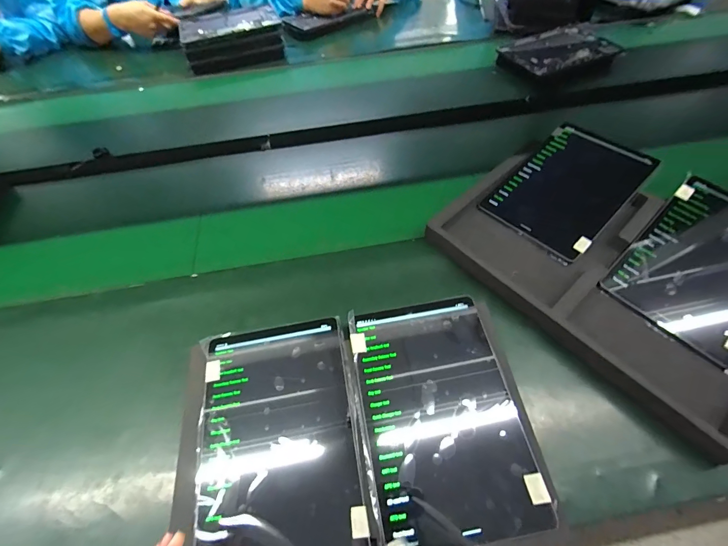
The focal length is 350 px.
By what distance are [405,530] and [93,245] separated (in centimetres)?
63.0

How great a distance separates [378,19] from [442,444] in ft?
3.939

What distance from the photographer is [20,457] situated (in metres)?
0.407

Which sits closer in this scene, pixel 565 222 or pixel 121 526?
pixel 121 526

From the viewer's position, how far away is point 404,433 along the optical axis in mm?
375

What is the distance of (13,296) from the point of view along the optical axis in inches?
21.34

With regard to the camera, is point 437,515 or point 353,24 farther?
point 353,24

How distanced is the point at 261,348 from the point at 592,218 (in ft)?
1.672

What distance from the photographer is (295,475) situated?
1.182 ft

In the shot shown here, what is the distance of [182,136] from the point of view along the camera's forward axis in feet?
3.283

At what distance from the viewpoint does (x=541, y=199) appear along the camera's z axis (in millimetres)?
548

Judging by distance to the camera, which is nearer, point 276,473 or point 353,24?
point 276,473

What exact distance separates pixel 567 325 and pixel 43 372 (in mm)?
693

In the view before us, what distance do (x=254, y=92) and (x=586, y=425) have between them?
105.4cm

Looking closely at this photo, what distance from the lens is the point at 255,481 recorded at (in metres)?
0.357

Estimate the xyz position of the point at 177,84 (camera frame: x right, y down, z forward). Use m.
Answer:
(-0.488, -0.493, 0.902)

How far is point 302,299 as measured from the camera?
51.3cm

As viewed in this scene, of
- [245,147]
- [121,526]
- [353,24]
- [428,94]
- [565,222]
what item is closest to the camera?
[121,526]

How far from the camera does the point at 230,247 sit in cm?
56.4

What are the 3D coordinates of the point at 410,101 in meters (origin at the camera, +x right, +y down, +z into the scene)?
(0.126, -0.462, 0.929)

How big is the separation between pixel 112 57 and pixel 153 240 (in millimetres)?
936

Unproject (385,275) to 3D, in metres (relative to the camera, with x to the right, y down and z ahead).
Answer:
(0.034, 0.004, 0.536)

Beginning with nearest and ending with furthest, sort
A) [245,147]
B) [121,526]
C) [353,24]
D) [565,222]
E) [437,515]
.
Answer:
[437,515] → [121,526] → [565,222] → [245,147] → [353,24]
